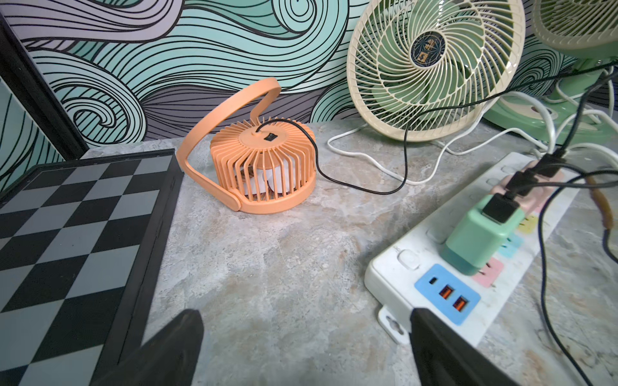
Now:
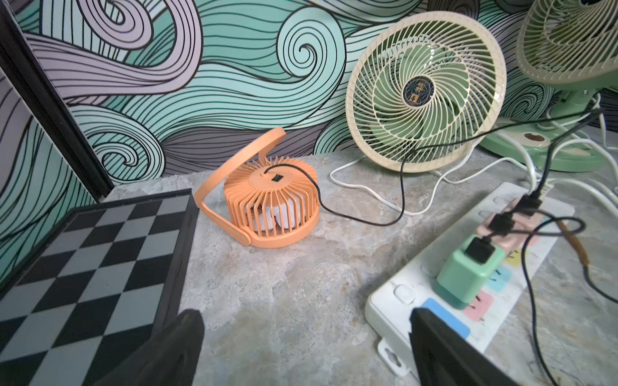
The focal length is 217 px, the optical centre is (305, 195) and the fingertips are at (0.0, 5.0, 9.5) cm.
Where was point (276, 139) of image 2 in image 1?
[270, 91]
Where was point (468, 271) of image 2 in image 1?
[485, 231]
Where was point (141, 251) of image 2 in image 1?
[114, 211]
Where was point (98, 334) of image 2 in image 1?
[58, 297]
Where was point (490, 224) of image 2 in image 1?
[508, 184]
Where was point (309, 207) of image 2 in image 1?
[305, 171]
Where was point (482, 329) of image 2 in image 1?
[494, 296]
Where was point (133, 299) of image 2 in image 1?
[103, 261]
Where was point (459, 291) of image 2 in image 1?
[471, 255]
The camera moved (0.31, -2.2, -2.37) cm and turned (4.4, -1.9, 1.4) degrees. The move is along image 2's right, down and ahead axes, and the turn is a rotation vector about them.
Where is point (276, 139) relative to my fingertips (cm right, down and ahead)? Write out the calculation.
Same point in image 1: (270, 91)
Lens distortion: small, but non-square pixels can throw off triangulation
Estimated depth ≈ 26.7 cm
Right of the camera ≈ -3.6 cm
Down from the camera ≈ -6.5 cm
From the fingertips = (right, down, depth) − fingertips = (-3.6, -6.5, 26.7) − (0.0, 5.0, 9.5) = (-3.6, -11.5, 17.2) cm
Between the fingers? no
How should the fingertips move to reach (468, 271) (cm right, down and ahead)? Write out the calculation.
Same point in image 1: (485, 231)
Lens distortion: small
With the camera's turn undone = (485, 231) rotated by (-4.4, 1.9, -1.4) degrees = (502, 245)
Parallax in x = 502 − 468 = 34 px
Pixels from centre = 502 − 305 = 197 px
Depth = (focal length × move right − pixels from centre × move ahead) / parallax = (217 × 0.31 − 197 × (-2.37)) / 34 = (67.27 − (-466.89)) / 34 = 534.16 / 34 = 15.7 cm
Right of the camera ≈ 11.9 cm
Down from the camera ≈ 5.2 cm
From the fingertips = (right, down, depth) − fingertips = (11.9, 5.2, 15.7) − (0.0, 5.0, 9.5) = (11.9, 0.2, 6.2) cm
Between the fingers? no
